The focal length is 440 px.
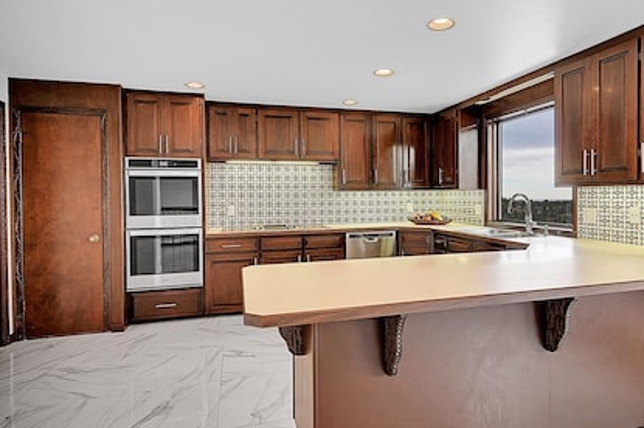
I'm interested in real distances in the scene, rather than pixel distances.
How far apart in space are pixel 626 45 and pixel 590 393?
1.99 metres

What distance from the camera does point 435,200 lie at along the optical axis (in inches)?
224

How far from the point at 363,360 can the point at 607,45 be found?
8.00 feet

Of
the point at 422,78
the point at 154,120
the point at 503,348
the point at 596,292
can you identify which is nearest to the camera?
the point at 596,292

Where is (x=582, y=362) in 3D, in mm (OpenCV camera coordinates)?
(1293, 730, 2107)

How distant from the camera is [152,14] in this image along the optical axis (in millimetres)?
2441

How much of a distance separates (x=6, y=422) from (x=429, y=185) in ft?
14.1

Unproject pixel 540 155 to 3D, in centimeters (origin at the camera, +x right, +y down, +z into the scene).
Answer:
(206, -55, 398)

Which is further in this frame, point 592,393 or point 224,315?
point 224,315

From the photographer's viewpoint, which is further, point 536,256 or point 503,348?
point 536,256

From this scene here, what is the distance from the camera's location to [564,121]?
3024mm

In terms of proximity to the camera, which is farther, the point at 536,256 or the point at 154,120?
the point at 154,120

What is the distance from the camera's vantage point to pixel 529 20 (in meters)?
2.35

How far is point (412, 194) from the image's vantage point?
5675 millimetres

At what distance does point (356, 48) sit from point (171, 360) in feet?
8.68

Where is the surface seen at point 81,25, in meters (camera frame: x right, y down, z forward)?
(-1.36, -1.09, 2.63)

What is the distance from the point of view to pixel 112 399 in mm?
2849

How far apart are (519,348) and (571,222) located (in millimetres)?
2088

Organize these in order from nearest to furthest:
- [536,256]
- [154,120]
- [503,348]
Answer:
[503,348]
[536,256]
[154,120]

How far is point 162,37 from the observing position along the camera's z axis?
2.81m

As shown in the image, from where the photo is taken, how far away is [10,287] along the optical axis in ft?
12.9

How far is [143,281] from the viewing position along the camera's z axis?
436 cm

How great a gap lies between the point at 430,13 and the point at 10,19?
2320 millimetres
